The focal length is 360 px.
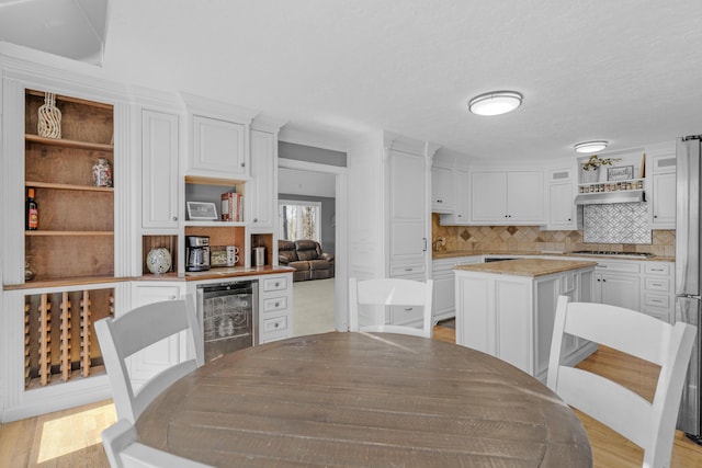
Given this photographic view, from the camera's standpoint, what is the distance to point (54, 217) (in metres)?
2.73

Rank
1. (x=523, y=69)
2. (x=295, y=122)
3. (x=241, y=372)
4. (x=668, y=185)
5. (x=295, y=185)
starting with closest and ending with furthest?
(x=241, y=372) → (x=523, y=69) → (x=295, y=122) → (x=668, y=185) → (x=295, y=185)

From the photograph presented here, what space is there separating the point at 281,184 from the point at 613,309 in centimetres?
774

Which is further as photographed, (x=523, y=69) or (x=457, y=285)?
(x=457, y=285)

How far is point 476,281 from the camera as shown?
3.04m

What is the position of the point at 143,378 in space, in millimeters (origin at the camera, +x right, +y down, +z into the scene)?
(-1584, 1104, 2723)

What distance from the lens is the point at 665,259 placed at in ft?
14.2

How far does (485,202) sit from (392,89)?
11.3 ft

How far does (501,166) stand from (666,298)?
2692mm

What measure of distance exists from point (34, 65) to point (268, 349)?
2.58 metres

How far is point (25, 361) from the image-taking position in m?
2.41

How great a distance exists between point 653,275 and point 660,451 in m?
4.65

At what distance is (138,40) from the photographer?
6.82 feet

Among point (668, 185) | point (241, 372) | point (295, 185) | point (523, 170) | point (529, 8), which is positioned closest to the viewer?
point (241, 372)

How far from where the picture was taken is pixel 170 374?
1.23 meters

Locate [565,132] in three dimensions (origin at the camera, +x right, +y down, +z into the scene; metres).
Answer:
(2.41, -1.15, 4.02)

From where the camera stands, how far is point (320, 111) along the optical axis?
3.29 m

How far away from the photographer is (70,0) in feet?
5.64

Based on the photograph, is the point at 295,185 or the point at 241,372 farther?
the point at 295,185

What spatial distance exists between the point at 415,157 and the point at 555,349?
346cm

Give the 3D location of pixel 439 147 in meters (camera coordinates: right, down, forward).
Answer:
(1.14, -1.11, 4.59)

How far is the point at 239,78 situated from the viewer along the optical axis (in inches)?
103
